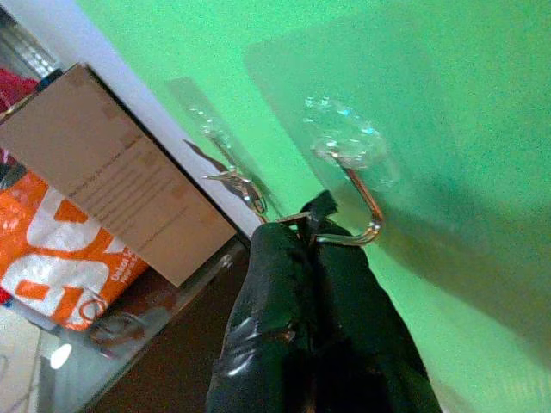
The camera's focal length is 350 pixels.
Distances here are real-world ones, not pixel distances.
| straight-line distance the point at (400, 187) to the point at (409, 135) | 1.5cm |
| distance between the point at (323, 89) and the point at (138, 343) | 66.3cm |
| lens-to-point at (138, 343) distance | 62.0cm |
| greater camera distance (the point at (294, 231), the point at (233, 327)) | The point at (294, 231) |
